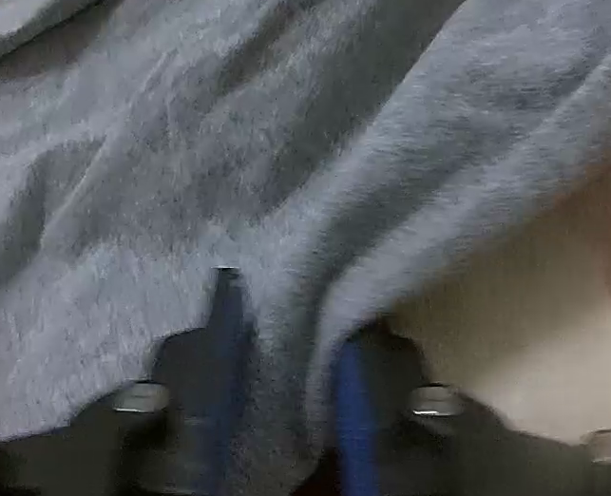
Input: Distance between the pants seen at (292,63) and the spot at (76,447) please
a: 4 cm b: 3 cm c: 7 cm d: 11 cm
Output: d
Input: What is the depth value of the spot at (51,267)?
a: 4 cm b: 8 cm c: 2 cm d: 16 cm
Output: d
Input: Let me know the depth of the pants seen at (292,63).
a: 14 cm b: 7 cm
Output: a
